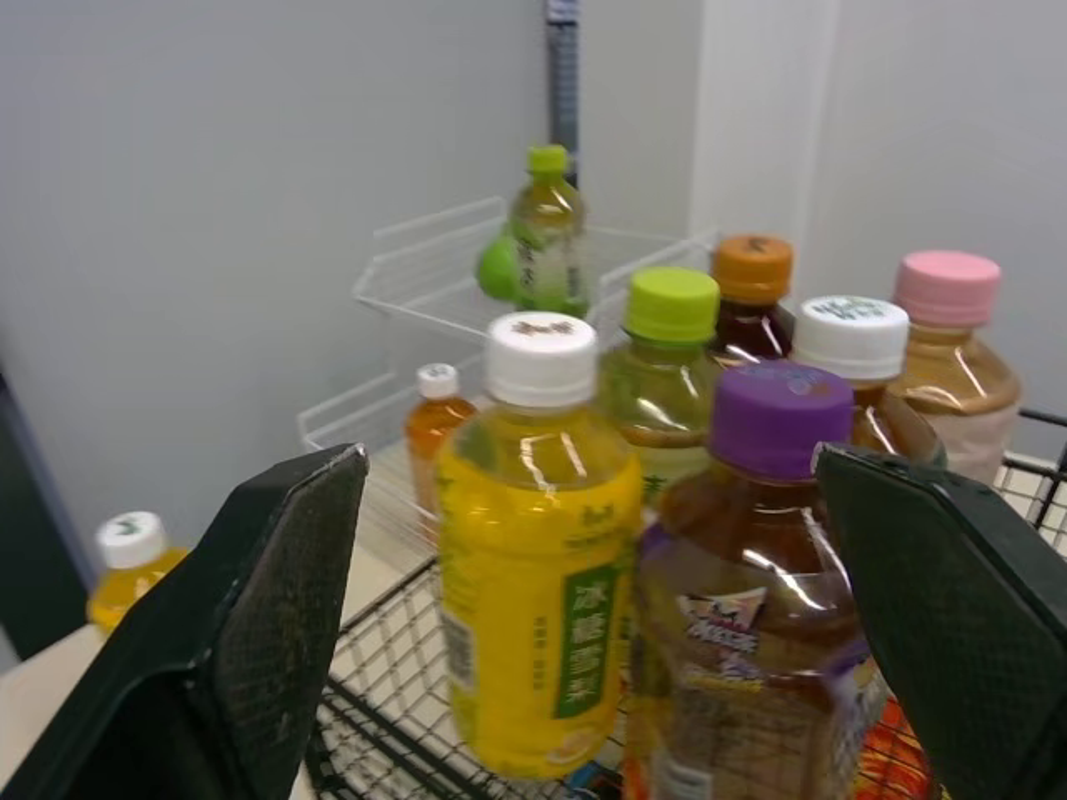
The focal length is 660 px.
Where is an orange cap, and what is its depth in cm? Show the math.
Pixel: (751, 265)
Edge pixels: (712, 265), (789, 273)
Span in the image = √((789 − 712)² + (273 − 265)²) = 77 px
Physical span ≈ 3.0 cm
Depth = focal length × physical span / span in the image = 660 × 3.0 / 77 = 25.7 cm
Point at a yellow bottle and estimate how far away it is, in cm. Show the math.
Pixel: (539, 479)
Edge pixels: (440, 549), (633, 542)
Span in the image = √((633 − 440)² + (549 − 542)²) = 193 px
Physical span ≈ 5.5 cm
Depth = focal length × physical span / span in the image = 660 × 5.5 / 193 = 18.8 cm
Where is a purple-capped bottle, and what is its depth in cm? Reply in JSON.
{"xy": [751, 659], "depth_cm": 15.1}
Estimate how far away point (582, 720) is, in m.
0.207
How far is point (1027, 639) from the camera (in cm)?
6.1
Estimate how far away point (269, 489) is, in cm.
7.7
